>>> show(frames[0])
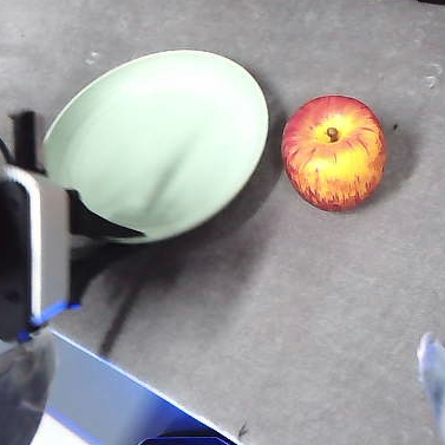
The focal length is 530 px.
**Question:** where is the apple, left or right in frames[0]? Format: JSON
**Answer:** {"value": "right"}

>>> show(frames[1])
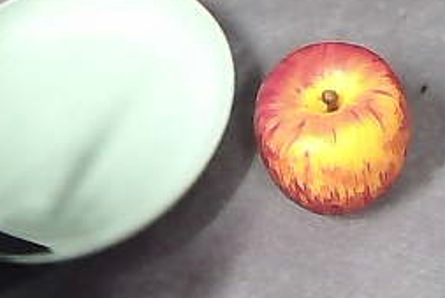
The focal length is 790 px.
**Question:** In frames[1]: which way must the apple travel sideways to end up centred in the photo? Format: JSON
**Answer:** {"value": "left"}

